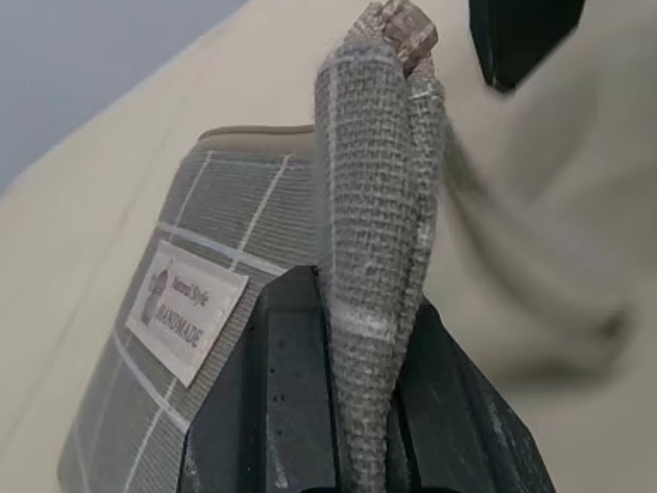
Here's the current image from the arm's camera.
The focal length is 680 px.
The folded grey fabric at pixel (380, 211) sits 7.0 cm from the camera.
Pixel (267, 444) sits 6.1 cm from the camera.
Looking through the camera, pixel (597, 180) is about 18.3 cm away.
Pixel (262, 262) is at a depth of 14.4 cm.
